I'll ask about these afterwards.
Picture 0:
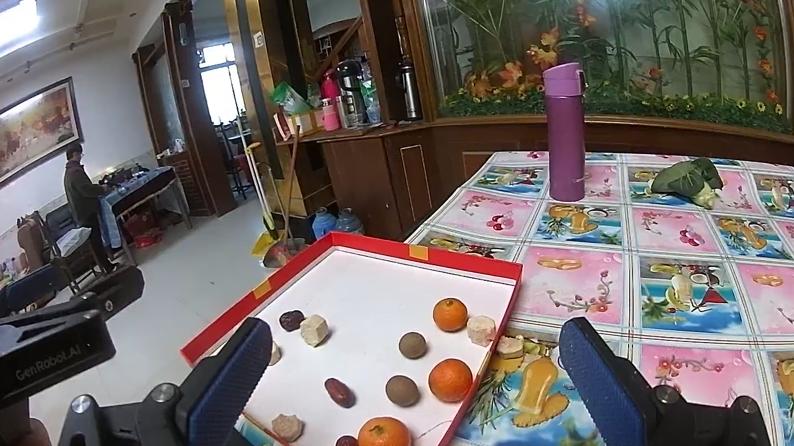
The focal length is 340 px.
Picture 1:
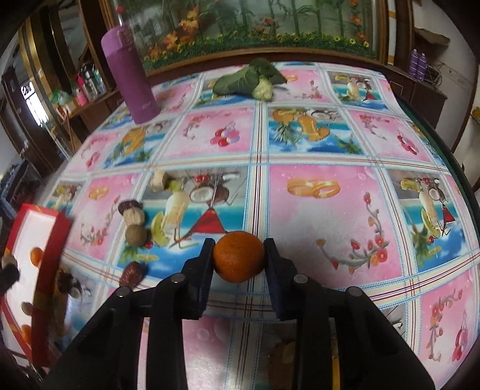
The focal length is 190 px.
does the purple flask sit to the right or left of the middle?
left
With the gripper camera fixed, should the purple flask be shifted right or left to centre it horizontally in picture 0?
left
